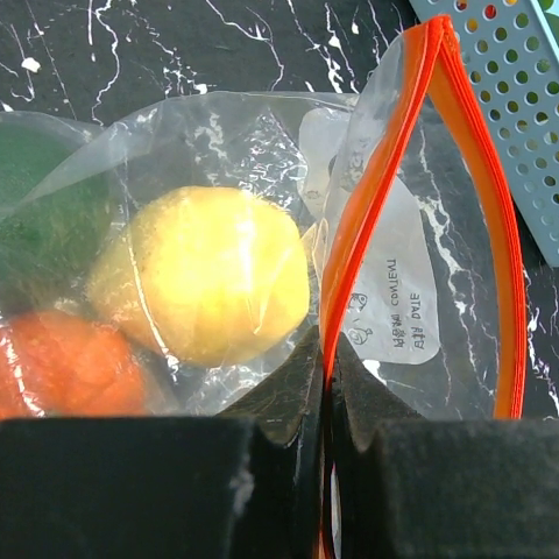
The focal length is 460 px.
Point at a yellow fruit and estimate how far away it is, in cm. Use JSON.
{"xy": [203, 280], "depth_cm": 18.2}
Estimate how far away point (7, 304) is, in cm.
18.2
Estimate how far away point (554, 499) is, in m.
0.030
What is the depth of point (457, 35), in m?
0.302
